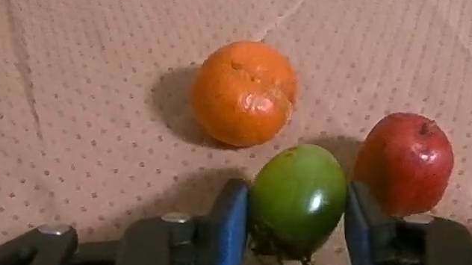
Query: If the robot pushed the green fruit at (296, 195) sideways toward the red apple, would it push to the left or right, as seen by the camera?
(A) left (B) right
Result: B
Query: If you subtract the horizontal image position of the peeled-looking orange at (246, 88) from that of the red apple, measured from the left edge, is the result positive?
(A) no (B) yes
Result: B
